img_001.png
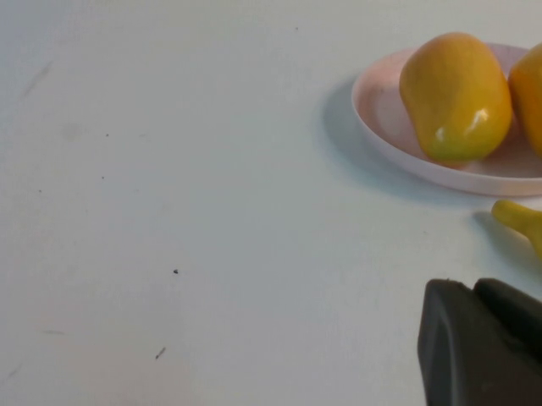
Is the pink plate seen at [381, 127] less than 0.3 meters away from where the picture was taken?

No

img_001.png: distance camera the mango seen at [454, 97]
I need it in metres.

0.318

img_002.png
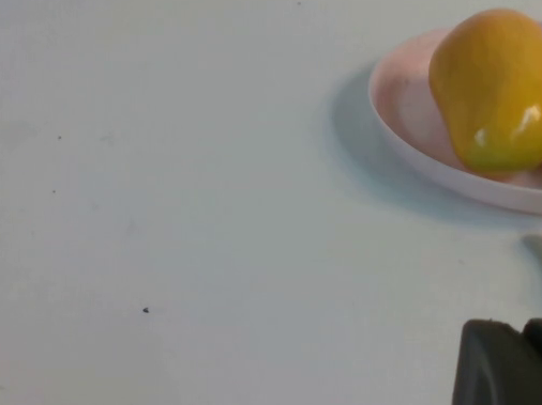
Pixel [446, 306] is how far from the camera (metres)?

0.285

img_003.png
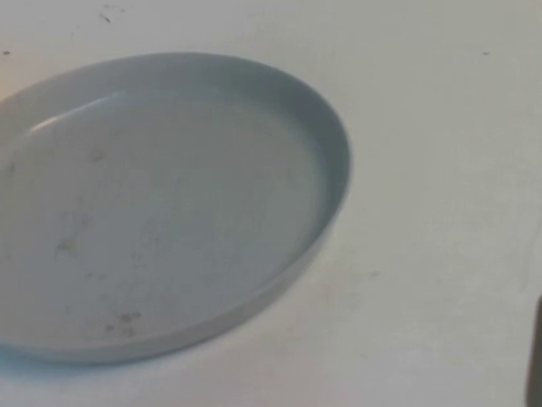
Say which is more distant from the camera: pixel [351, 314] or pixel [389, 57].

pixel [389, 57]

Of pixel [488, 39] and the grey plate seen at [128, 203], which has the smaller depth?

grey plate seen at [128, 203]

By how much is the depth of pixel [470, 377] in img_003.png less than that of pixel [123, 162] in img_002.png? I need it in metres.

0.106

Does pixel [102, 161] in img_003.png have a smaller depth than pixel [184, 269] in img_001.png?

No

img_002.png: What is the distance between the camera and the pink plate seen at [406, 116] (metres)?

0.393

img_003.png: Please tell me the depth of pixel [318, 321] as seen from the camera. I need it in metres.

0.288

